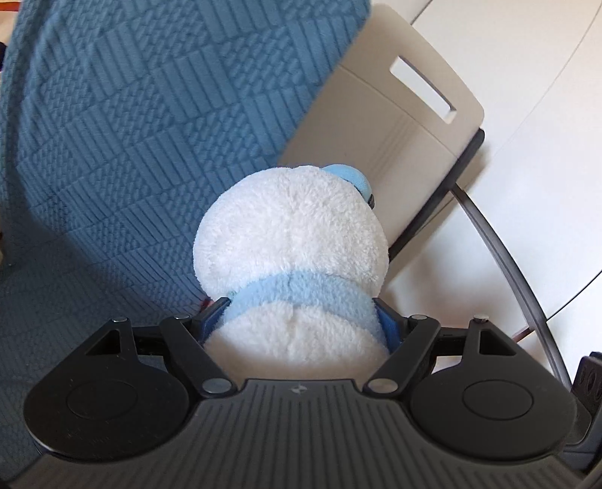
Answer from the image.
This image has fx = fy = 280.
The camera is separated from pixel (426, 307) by 60 cm.
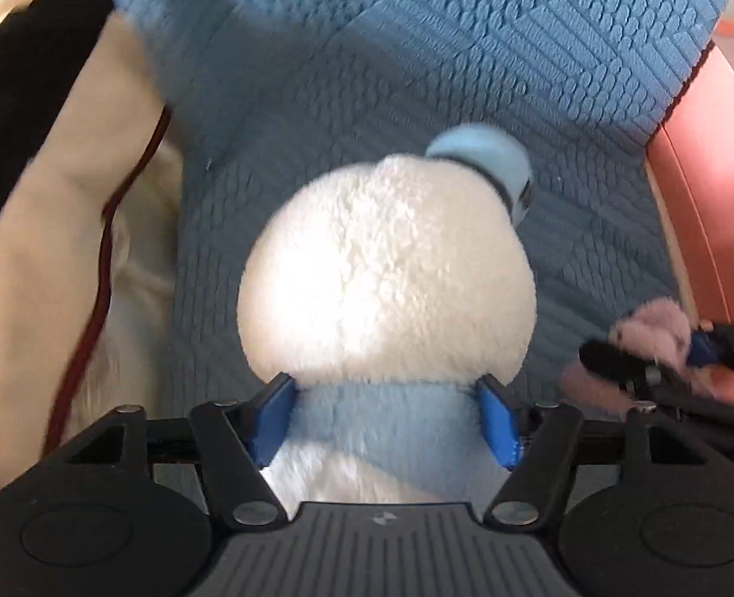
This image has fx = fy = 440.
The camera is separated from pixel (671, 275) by 29 cm.
